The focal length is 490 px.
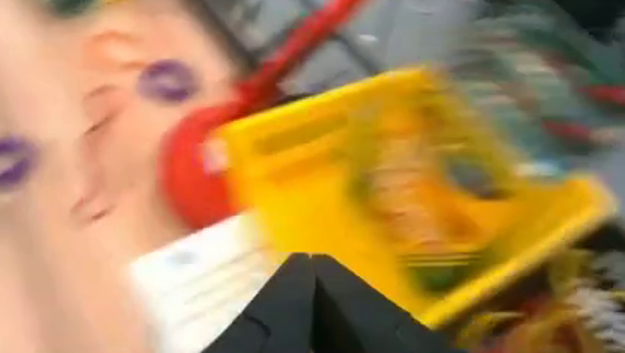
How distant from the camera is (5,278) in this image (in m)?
0.334

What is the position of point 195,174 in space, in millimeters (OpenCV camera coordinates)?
(-97, -2, 395)

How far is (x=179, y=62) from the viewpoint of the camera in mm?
499

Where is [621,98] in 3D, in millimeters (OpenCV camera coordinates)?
(120, -30, 202)

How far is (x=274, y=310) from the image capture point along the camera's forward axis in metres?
0.075

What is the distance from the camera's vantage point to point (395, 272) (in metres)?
0.253

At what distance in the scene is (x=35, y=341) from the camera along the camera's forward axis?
314mm

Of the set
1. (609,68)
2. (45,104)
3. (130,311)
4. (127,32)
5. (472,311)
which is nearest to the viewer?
(609,68)

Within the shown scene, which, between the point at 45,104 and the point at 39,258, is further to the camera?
the point at 45,104

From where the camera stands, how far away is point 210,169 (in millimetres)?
401

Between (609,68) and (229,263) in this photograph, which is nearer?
(609,68)

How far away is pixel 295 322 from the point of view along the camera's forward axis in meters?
0.071

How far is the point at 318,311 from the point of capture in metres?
0.085

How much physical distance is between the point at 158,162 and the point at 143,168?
0.014 meters

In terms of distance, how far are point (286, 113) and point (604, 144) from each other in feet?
0.422

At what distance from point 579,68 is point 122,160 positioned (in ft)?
1.142

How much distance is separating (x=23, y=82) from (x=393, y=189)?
1.270ft

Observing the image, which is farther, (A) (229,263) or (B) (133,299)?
(B) (133,299)

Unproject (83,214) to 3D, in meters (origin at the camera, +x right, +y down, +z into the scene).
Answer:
(-0.185, 0.031, 0.379)

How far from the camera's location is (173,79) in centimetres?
48.4

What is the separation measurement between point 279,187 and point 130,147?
0.745 feet

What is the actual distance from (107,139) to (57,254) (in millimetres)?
119

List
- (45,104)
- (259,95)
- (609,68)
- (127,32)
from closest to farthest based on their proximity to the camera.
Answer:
(609,68)
(259,95)
(45,104)
(127,32)
